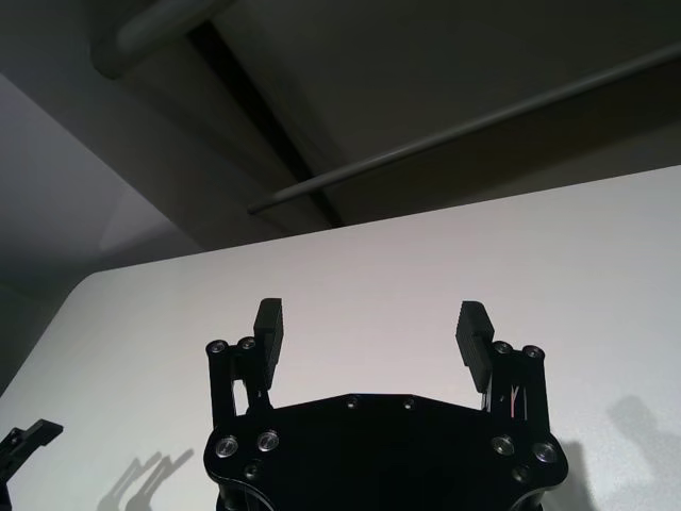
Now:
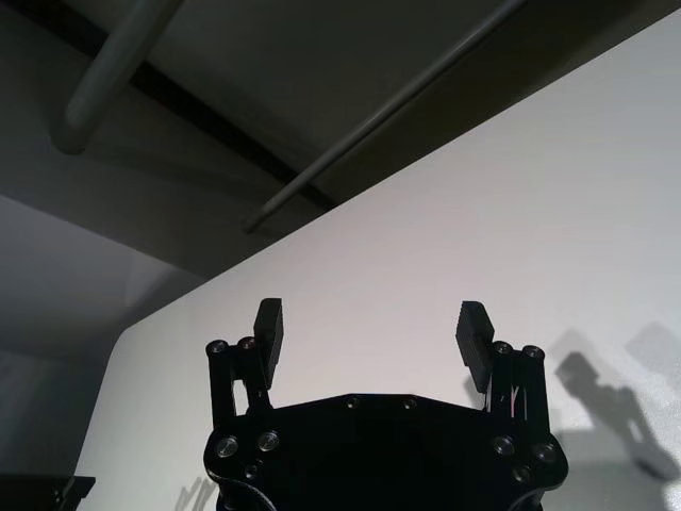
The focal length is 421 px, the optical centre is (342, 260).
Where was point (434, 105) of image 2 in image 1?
[463, 154]
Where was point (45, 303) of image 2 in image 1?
[14, 219]
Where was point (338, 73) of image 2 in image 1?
[388, 93]
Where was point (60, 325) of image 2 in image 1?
[20, 246]
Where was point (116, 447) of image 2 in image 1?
[51, 395]
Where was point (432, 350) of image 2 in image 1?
[460, 394]
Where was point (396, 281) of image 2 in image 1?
[431, 314]
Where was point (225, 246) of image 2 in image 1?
[224, 221]
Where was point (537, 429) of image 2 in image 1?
on the gripper
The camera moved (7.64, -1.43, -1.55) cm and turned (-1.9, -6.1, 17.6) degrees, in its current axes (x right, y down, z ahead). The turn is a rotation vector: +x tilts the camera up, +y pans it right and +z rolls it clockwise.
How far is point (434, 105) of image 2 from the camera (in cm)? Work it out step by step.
In image 1: (463, 154)
Lens distortion: small
Without the rotation = (463, 154) rotated by (1.9, 6.1, -17.6) degrees = (472, 95)
Parallax in x = 472 - 434 = 38 px
Pixels from centre = 472 - 342 = 130 px
Depth = (focal length × move right - pixels from centre × move ahead) / parallax = (421 × 7.64 - 130 × (-1.55)) / 38 = (3216.44 - (-201.5)) / 38 = 3417.94 / 38 = 89.9 cm
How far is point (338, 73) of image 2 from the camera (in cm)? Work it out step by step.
In image 1: (388, 93)
Lens distortion: small
Without the rotation = (388, 93) rotated by (1.9, 6.1, -17.6) degrees = (378, 62)
Parallax in x = 378 - 338 = 40 px
Pixels from centre = 378 - 342 = 36 px
Depth = (focal length × move right - pixels from centre × move ahead) / parallax = (421 × 7.64 - 36 × (-1.55)) / 40 = (3216.44 - (-55.8)) / 40 = 3272.24 / 40 = 81.8 cm
